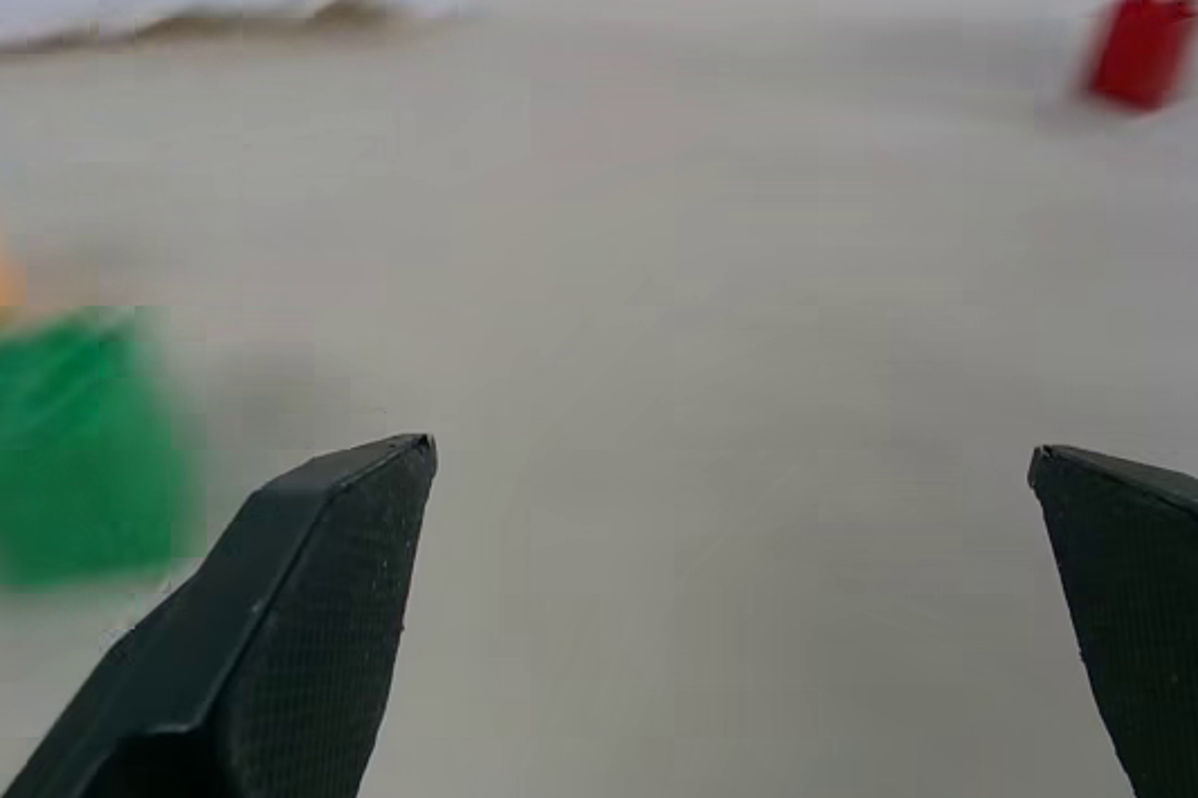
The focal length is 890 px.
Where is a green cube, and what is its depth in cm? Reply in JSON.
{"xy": [57, 448], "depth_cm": 14.3}
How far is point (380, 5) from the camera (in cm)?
36.1
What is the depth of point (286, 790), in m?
0.064
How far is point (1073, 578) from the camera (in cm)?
9.4
